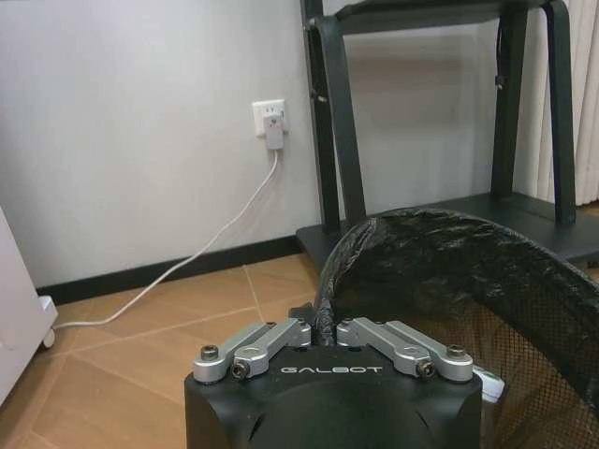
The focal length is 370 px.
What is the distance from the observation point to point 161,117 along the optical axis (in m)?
0.882

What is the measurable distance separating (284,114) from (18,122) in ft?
1.970

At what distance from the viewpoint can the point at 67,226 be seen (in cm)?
90.3

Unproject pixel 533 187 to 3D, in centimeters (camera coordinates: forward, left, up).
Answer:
(107.0, -67.6, 12.3)

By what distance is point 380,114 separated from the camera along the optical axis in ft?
3.377

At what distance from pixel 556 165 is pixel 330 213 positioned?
0.537 m

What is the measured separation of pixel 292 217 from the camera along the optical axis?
1053 mm

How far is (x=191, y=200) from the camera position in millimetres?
965

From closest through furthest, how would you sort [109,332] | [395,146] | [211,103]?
[109,332] < [211,103] < [395,146]

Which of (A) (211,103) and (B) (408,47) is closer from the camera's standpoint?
(A) (211,103)

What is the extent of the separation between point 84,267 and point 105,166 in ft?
0.901

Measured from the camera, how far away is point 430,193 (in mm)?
1156

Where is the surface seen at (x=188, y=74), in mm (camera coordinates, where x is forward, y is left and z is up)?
(868, 267, 368)

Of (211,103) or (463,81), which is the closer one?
(211,103)

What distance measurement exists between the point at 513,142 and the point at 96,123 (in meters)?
1.067

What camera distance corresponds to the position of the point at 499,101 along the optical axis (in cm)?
98.1

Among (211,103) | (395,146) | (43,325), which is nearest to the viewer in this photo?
(43,325)

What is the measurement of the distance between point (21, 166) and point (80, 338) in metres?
0.415

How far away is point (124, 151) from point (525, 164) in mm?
1092

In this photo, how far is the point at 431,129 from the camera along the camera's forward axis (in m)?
1.087

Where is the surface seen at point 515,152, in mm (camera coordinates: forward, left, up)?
(1017, -593, 216)

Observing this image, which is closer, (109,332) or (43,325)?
(43,325)

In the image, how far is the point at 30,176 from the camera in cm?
84.5
